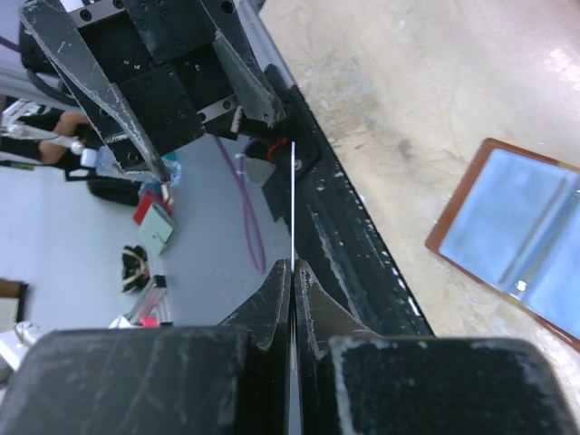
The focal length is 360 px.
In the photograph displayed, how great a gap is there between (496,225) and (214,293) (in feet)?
1.482

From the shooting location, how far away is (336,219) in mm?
402

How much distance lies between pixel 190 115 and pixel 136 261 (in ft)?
8.048

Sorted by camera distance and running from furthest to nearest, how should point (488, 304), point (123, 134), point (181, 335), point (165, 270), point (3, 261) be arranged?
point (3, 261) > point (165, 270) > point (488, 304) > point (123, 134) > point (181, 335)

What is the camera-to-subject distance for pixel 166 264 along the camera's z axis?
76.8 centimetres

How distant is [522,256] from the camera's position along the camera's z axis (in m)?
0.249

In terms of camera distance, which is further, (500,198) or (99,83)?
(500,198)

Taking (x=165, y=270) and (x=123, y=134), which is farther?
(x=165, y=270)

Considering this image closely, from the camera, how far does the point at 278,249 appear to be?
0.473 meters

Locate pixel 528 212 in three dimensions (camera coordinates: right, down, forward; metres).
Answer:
(0.163, -0.007, 0.249)

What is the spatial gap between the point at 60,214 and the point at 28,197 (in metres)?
0.220

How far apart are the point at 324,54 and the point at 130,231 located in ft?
8.474

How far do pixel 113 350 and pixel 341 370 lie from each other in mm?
21

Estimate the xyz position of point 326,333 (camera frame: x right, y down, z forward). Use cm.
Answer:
(0.6, 2.2, 7.2)

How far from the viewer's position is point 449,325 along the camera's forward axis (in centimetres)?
29.5

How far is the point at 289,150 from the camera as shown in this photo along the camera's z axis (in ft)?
1.544

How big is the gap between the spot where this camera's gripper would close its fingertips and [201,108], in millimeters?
145

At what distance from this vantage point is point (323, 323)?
0.261ft

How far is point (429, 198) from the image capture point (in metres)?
0.321

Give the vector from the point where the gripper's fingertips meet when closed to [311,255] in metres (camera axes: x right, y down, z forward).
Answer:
(0.018, 0.020, 0.273)

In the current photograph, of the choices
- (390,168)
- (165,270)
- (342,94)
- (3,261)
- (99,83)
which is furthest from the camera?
(3,261)

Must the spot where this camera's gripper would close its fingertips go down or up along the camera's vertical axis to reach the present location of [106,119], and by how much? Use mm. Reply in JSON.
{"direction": "up", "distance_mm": 79}

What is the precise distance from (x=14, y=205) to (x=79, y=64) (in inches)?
107.80

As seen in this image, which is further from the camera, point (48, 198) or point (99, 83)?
point (48, 198)

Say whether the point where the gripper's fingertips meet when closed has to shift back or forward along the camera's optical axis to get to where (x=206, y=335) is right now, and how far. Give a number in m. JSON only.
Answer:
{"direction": "back", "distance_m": 0.116}

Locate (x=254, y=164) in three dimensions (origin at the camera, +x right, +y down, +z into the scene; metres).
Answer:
(-0.064, -0.088, 0.535)

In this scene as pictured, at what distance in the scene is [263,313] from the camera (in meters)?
0.087
